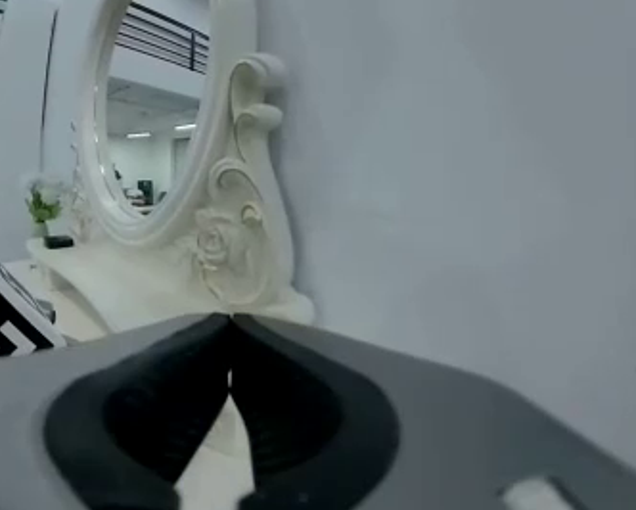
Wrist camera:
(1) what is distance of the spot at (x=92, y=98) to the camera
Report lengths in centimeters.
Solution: Roughly 49.1 cm.
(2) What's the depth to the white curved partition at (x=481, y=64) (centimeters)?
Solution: The camera is 23.7 cm from the white curved partition at (x=481, y=64).
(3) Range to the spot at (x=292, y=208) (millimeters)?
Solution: It's about 358 mm away.
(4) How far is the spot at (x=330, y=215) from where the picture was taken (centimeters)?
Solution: Approximately 34.0 cm.
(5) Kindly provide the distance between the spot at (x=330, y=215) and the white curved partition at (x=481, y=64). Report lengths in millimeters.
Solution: It's about 223 mm.
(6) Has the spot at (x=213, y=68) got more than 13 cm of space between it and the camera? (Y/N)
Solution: Y
